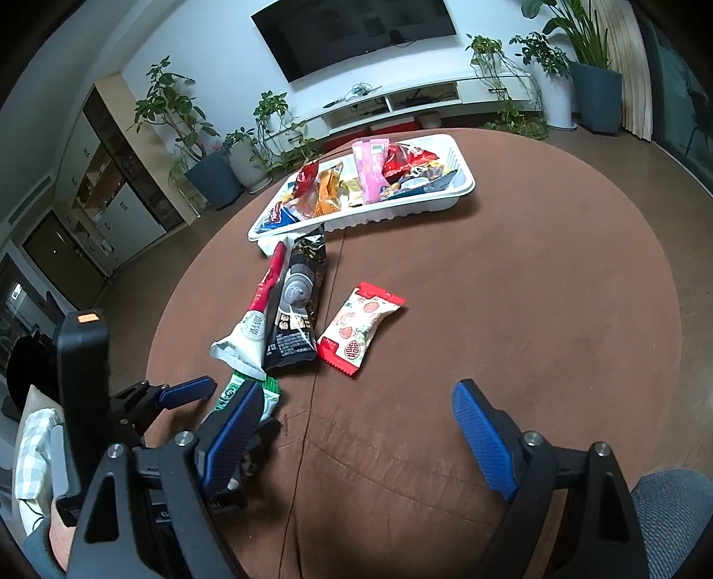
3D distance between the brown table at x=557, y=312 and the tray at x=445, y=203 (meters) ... 0.161
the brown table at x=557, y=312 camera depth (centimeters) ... 15.6
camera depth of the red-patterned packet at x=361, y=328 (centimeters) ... 19.6
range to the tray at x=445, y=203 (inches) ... 10.2
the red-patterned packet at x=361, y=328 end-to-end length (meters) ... 0.071
